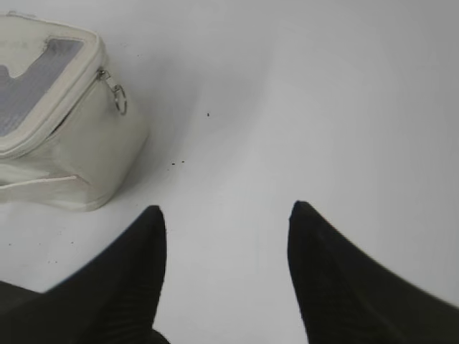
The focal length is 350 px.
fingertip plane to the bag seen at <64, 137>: 17.5 centimeters
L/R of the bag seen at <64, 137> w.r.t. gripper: left
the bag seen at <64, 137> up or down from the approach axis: down
